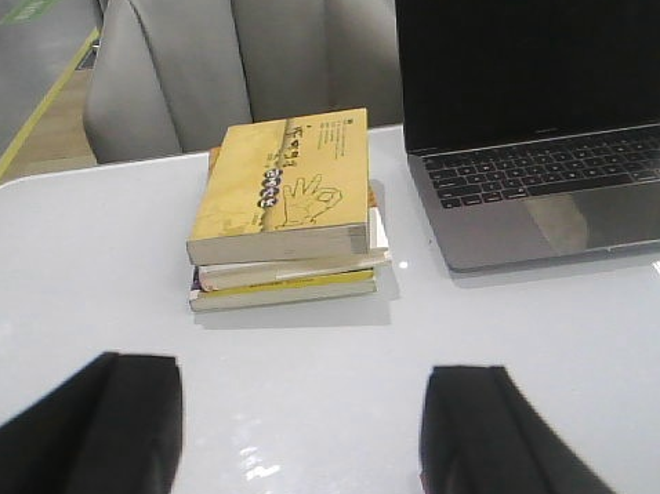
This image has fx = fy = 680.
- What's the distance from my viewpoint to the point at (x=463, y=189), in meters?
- Around 0.650 m.
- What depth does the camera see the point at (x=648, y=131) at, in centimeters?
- I'd say 70.5 cm.
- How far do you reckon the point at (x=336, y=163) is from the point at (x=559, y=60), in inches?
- It's about 10.6 in.
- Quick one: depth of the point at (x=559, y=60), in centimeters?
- Looks like 69.3 cm.
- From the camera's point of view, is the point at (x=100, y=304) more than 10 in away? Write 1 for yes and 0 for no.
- 1
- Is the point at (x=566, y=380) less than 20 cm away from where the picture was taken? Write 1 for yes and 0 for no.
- 0
